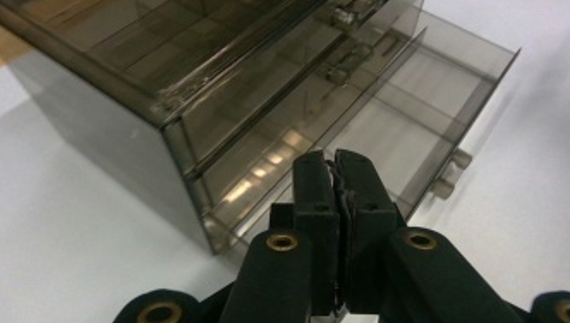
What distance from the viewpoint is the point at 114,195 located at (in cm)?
21.9

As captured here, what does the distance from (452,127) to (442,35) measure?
8.0 cm

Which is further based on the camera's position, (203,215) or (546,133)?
(546,133)

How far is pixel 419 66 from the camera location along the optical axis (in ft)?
0.919

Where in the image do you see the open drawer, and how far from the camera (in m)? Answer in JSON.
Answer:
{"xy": [411, 127], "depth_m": 0.246}

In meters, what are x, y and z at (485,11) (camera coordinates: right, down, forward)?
(0.174, -0.131, 0.322)

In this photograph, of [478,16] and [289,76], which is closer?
[289,76]

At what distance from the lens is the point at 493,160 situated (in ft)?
0.761

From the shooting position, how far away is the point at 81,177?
0.741 feet

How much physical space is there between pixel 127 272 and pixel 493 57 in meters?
0.271

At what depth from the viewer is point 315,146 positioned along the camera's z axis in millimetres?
234

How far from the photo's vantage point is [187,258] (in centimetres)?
19.7

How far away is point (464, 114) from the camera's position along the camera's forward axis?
0.831ft

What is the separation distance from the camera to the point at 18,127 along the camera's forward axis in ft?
0.813

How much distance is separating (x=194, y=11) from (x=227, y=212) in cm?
10.9

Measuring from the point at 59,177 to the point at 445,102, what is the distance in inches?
10.08

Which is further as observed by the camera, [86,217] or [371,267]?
[86,217]

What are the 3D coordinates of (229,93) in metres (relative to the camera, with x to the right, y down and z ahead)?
(-0.020, -0.024, 0.136)
